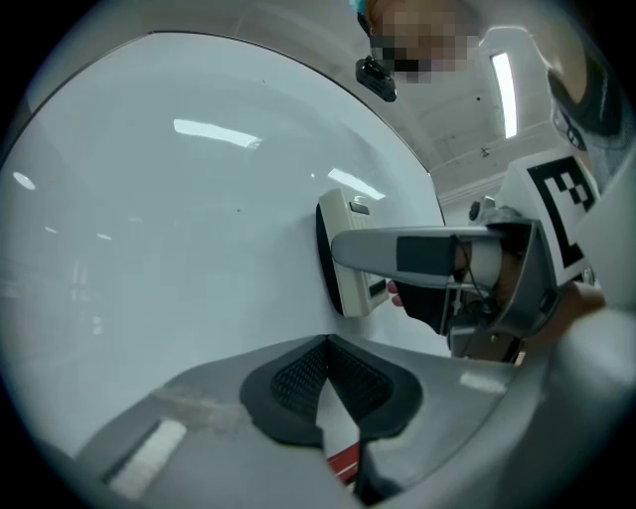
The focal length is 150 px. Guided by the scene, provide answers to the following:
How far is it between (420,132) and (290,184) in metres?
3.291

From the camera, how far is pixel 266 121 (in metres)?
0.152

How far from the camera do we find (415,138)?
2030mm

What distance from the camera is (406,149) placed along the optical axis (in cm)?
49.7

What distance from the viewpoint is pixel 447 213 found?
105.56 inches

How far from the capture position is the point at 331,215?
12.7 cm

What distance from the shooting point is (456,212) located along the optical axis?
2.554 meters

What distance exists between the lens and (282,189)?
151mm

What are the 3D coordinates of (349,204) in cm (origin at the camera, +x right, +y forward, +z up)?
(2.5, 12.7, 4.6)

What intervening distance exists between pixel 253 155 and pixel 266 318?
0.167 metres

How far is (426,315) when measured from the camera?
12.1 cm

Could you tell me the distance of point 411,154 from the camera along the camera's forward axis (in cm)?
52.2

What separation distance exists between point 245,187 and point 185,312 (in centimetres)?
12.0

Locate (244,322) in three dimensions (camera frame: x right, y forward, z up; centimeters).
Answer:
(-6.2, 10.9, -5.4)

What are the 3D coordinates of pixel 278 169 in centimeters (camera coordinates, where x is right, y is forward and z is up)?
(-4.8, 15.3, 9.9)
